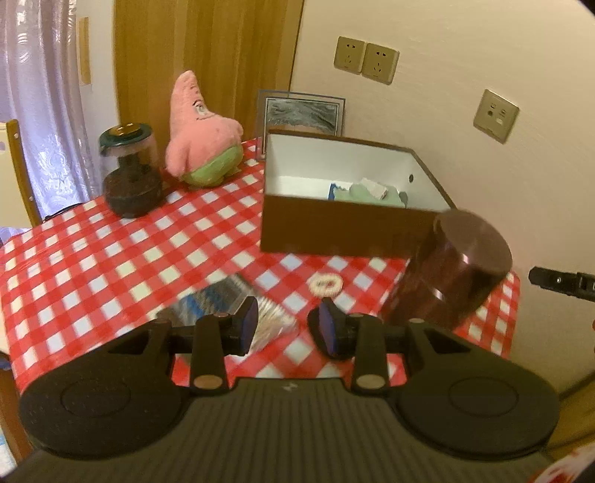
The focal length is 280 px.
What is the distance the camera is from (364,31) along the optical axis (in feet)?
1.721

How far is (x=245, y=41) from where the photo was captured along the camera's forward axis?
1.781ft

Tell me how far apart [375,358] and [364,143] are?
585 mm

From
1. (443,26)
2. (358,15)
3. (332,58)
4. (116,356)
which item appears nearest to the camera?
(116,356)

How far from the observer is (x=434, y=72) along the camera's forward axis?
472mm

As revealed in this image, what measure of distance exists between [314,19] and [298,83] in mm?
207

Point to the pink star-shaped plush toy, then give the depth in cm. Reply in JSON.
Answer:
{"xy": [199, 134], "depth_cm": 48.6}

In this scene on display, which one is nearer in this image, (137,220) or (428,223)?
(428,223)

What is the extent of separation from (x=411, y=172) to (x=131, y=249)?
604 millimetres

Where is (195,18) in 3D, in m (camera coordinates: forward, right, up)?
(0.417, -0.200, 0.453)

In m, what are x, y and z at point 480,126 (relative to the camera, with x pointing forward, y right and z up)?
(0.458, 0.398, 0.235)

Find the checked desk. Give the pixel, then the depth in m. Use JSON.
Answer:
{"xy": [112, 260], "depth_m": 0.392}

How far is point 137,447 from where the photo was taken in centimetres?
3.4

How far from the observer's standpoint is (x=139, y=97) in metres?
0.448

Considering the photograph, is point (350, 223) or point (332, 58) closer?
point (350, 223)

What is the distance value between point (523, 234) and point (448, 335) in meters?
0.621

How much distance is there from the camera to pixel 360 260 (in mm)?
476

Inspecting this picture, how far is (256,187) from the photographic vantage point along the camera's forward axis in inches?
23.22

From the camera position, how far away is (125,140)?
38.3 centimetres
